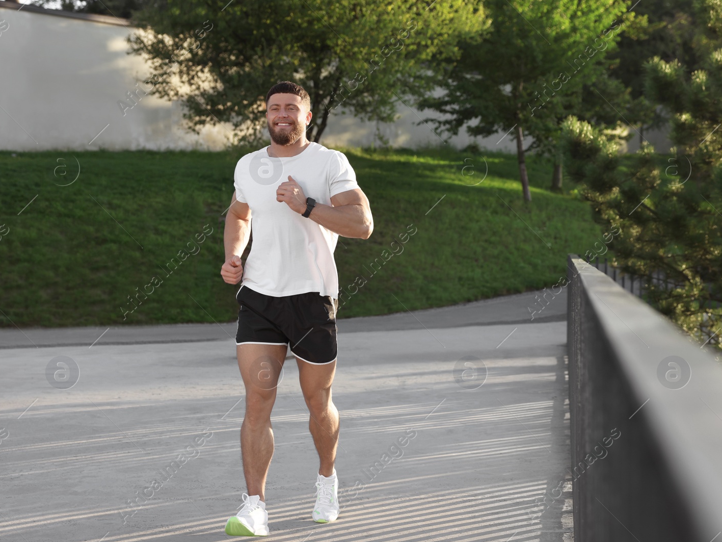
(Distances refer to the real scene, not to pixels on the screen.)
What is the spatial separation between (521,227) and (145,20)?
40.3ft

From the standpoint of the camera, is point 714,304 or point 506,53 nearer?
point 714,304

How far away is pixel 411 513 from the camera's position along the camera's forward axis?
4556mm

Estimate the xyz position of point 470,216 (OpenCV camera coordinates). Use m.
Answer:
(3.28, -1.63, 25.14)

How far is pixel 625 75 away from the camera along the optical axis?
44.2 metres

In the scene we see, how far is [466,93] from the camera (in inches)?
1091

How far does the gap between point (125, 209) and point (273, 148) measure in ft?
51.9

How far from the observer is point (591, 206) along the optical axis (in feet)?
34.8

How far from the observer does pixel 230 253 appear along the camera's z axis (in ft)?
14.9

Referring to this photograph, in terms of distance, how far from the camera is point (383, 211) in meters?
23.2

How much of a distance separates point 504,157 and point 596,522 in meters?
37.4

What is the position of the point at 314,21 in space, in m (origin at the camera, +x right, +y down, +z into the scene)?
(-1.06, -5.67, 19.10)

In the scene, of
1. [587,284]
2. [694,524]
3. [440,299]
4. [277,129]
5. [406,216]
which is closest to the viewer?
[694,524]

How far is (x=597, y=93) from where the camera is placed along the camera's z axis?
29257 mm

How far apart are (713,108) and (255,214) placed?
23.3 feet

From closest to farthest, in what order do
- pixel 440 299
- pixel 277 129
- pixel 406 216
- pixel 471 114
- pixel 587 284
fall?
pixel 587 284 → pixel 277 129 → pixel 440 299 → pixel 406 216 → pixel 471 114

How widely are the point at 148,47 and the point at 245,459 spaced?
61.0ft

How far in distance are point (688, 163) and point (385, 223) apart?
13.0 m

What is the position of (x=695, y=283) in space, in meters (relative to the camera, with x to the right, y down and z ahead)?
(3.98, 0.15, 9.98)

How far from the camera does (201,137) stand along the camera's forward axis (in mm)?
29143

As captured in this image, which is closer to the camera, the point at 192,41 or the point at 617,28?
the point at 192,41

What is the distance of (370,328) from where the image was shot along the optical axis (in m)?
14.7

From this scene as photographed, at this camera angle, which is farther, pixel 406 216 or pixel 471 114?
pixel 471 114
